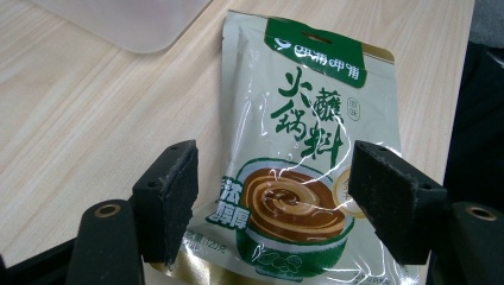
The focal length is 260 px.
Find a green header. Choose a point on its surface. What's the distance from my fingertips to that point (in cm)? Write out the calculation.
Where the fingertips would meet: pixel (275, 157), depth ~ 11.2 cm
Green header: pixel (328, 51), depth ~ 17.5 cm
Forward = object depth - fingertip depth = 17.5 - 11.2 = 6.3 cm
Right of the fingertips ~ 4.2 cm
Down from the fingertips ~ -6.8 cm
Distance = sqrt(forward**2 + right**2 + down**2) = sqrt(6.3**2 + 4.2**2 + (-6.8)**2) = 10.2 cm
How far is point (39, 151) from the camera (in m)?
0.135
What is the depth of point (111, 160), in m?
0.138
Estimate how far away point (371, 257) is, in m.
0.132
